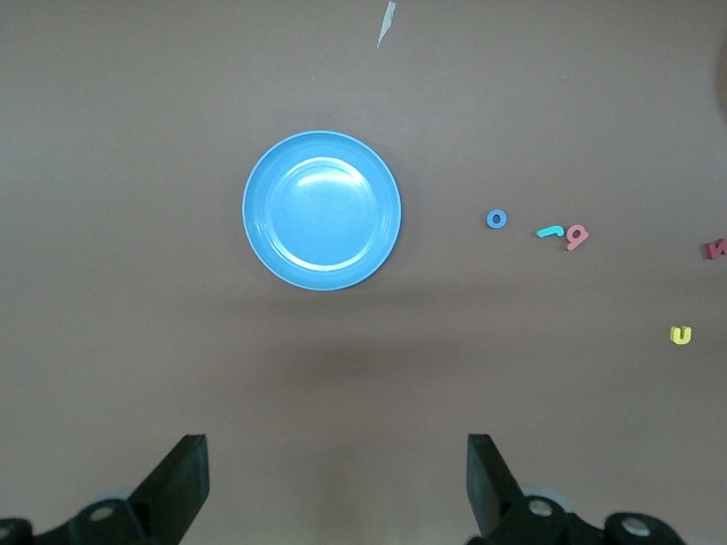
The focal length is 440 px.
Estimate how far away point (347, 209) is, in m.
0.566
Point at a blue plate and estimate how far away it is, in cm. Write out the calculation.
Location: (323, 210)
Edges: (242, 210), (401, 210)
Size in the image = 401 − 242 = 159 px
Real size ≈ 19.8 cm
Depth = focal length × real size / size in the image = 440 × 19.8 / 159 = 54.8 cm
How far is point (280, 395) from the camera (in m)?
0.615
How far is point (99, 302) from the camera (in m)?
0.593
